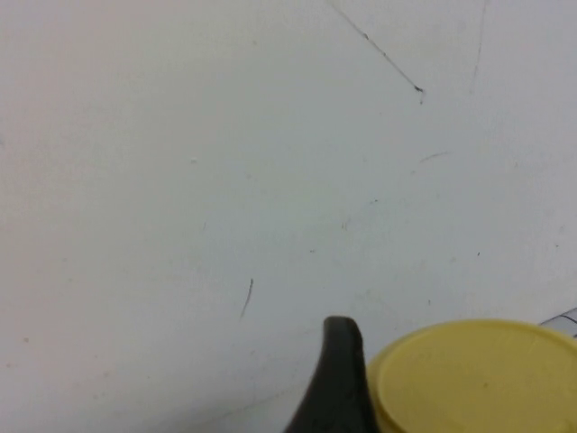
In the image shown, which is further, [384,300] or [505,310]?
[505,310]

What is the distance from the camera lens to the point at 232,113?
0.27 metres

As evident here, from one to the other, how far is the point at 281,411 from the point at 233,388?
0.135 feet

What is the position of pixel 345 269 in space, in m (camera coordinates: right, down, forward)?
(0.034, 0.029, 0.341)

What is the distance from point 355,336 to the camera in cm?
10.5

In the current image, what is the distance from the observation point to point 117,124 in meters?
0.26

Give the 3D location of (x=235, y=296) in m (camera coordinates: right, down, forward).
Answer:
(-0.032, 0.044, 0.322)

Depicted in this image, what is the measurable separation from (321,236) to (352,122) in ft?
0.23

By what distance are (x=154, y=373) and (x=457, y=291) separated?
20.8 cm

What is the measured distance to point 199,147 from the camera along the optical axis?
0.28 metres

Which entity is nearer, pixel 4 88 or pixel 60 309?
pixel 4 88

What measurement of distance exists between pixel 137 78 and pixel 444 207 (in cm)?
19.9

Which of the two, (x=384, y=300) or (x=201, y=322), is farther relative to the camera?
(x=384, y=300)

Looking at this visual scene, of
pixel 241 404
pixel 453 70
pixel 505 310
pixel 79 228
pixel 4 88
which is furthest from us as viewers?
pixel 505 310

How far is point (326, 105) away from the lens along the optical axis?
28.8 centimetres

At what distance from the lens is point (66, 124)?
25.0 cm

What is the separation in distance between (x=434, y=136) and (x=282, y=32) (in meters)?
0.11

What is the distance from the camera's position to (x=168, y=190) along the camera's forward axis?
0.28 metres

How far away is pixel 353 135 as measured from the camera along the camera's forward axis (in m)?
0.30

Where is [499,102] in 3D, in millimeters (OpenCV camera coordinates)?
(122, -70, 323)

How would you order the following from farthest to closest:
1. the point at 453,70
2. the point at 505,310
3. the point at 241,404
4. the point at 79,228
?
the point at 505,310, the point at 241,404, the point at 453,70, the point at 79,228

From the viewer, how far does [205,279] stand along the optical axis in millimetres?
309

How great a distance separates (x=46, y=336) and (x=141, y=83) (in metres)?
0.14
